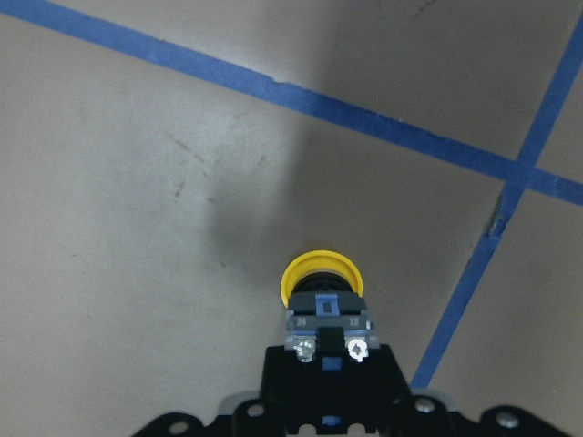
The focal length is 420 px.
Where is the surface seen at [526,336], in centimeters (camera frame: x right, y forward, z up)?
(12.2, 22.2, -6.1)

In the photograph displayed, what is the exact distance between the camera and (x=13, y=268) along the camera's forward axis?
197 millimetres

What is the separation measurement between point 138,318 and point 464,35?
0.196 metres

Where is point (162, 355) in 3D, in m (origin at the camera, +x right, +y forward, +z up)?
(-0.067, 0.214, -0.069)

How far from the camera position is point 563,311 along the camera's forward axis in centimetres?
21.9

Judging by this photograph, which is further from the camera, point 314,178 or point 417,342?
point 417,342

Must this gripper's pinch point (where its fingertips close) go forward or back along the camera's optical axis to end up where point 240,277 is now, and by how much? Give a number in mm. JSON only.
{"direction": "forward", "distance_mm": 44}

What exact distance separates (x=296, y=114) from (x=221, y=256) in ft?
0.244

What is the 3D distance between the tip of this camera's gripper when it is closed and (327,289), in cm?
3.3

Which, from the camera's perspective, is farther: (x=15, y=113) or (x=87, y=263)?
(x=87, y=263)

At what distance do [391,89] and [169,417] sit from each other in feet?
0.488

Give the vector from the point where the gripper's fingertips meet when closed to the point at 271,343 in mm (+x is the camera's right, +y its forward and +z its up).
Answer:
(-24, 55, -6)

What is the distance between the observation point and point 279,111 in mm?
182

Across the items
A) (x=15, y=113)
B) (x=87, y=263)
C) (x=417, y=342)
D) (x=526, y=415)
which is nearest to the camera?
(x=526, y=415)

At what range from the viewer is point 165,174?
187 mm

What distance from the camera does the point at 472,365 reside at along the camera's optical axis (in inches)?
8.89

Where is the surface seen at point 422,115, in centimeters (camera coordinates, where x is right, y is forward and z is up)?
(5.6, 18.5, 4.6)

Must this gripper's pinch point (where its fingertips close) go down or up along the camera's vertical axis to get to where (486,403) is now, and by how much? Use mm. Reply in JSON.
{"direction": "down", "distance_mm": 45}

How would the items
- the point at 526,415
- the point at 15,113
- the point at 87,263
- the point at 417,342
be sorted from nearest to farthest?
the point at 526,415, the point at 15,113, the point at 87,263, the point at 417,342

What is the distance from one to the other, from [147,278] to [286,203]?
0.248 ft

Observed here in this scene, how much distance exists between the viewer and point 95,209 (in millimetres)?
191

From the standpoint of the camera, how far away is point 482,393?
0.760 feet

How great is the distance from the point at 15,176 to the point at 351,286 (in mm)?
158

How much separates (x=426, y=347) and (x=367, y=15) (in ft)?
0.534

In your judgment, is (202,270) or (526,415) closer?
(526,415)

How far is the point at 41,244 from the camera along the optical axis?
194mm

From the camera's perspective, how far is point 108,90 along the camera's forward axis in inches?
6.92
